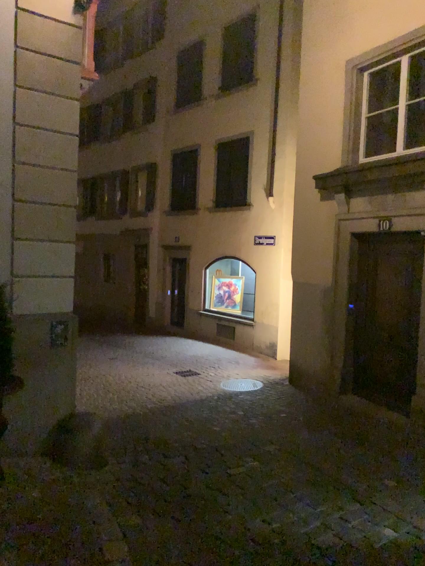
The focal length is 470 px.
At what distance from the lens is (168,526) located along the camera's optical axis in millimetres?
3182

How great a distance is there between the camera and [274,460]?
438 centimetres

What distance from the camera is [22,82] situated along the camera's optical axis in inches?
153

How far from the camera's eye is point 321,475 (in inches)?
159

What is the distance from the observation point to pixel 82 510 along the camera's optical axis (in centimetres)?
331

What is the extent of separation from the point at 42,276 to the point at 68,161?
1.04m

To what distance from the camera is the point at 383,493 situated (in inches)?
147

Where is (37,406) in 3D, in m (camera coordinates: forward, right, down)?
(4.01, -1.48, 1.11)

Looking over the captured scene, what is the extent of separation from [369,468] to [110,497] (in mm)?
2249

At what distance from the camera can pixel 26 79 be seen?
12.8 ft

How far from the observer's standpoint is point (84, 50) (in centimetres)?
416

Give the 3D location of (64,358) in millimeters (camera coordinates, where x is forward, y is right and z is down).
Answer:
(4266, -1335, 738)

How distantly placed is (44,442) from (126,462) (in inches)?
29.3

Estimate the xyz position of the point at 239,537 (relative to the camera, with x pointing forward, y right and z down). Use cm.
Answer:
(307, 18, 170)

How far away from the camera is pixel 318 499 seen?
3.62m

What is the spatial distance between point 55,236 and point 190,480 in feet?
7.84
